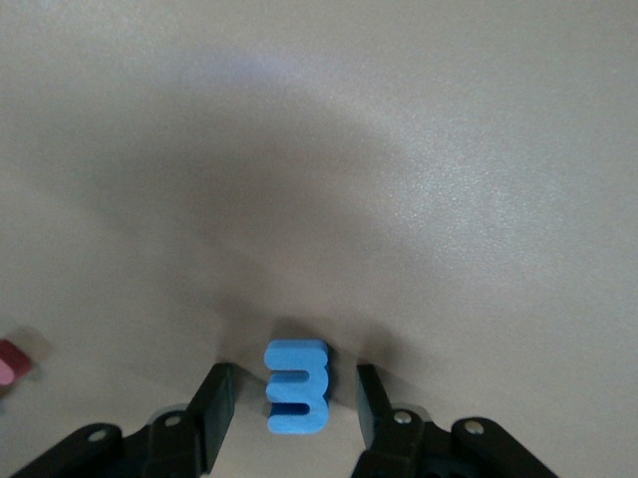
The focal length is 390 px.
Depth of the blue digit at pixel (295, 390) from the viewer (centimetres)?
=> 14.2 centimetres
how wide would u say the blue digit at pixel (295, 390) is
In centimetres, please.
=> 2.2 centimetres
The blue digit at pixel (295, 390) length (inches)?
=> 1.4 inches
